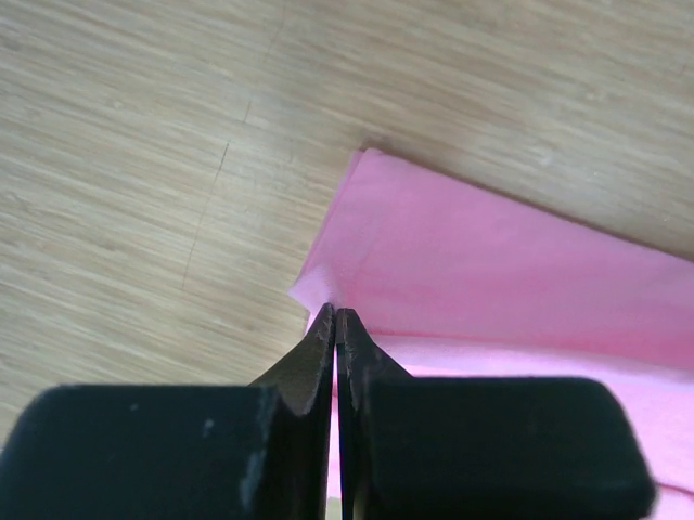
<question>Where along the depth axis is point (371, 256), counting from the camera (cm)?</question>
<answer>Around 24.0 centimetres</answer>
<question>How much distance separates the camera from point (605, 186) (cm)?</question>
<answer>Around 20.6 centimetres</answer>
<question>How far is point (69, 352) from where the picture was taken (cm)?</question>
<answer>Around 31.1 centimetres</answer>
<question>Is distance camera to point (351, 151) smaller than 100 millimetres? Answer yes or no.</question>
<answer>No</answer>
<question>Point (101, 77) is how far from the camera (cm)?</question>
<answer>Around 22.0 centimetres</answer>
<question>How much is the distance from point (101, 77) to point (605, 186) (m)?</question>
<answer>Around 0.262 metres</answer>
